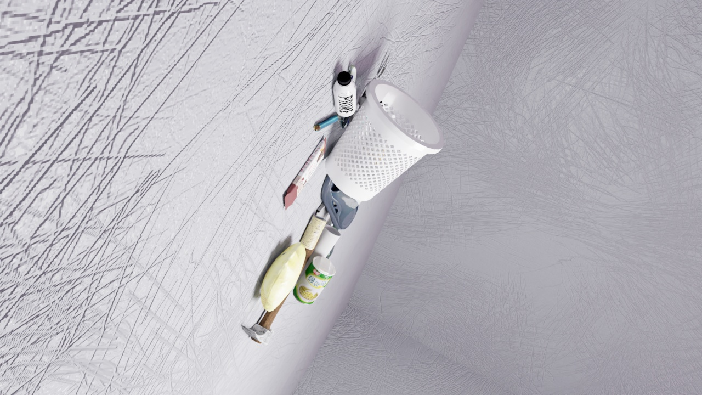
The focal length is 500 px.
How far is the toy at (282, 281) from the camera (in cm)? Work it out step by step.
Endpoints: (304, 245), (263, 307)
True span ≈ 16.4 cm
Span in pixels = sqrt((304 - 263)^2 + (307 - 245)^2) = 74 px
Distance = focal length * true span / span in pixels = 500 * 16.4 / 74 = 110.8 cm
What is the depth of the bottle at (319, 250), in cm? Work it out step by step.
Endpoints: (328, 224), (302, 274)
True span ≈ 15.2 cm
Span in pixels = sqrt((328 - 302)^2 + (274 - 224)^2) = 56 px
Distance = focal length * true span / span in pixels = 500 * 15.2 / 56 = 135.7 cm
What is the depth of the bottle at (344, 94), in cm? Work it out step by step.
Endpoints: (343, 70), (347, 117)
True span ≈ 8.5 cm
Span in pixels = sqrt((347 - 343)^2 + (117 - 70)^2) = 47 px
Distance = focal length * true span / span in pixels = 500 * 8.5 / 47 = 90.4 cm
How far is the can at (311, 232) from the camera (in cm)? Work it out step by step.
Endpoints: (320, 216), (305, 248)
True span ≈ 8.8 cm
Span in pixels = sqrt((320 - 305)^2 + (248 - 216)^2) = 35 px
Distance = focal length * true span / span in pixels = 500 * 8.8 / 35 = 125.7 cm
